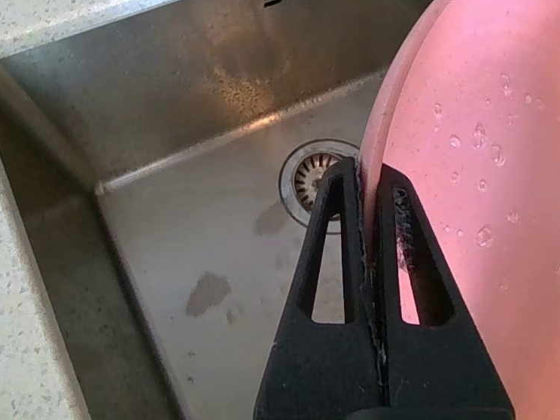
i need the depth for the point at <73, 211>
In cm, please.

45cm

What's the camera depth reading for the point at <132, 1> in cm?

37cm

Could you check which is nearer to the camera, the point at <200, 54> or the point at <101, 389>?

The point at <101, 389>

If I'm looking through this camera, how far away is the point at <199, 346> in cm?

50cm

